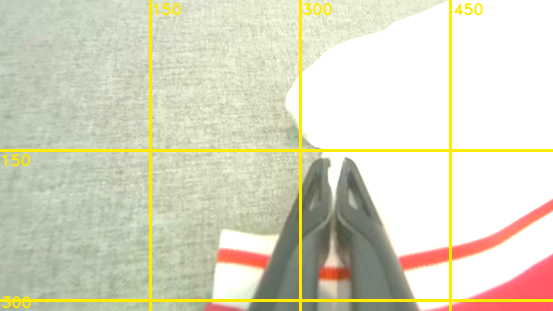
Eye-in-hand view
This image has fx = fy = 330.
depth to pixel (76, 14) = 148 mm
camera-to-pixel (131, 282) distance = 92 mm
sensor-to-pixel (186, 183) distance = 106 mm
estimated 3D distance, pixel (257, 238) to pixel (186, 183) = 28 mm
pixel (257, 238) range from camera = 97 mm
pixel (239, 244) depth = 96 mm
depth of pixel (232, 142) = 113 mm
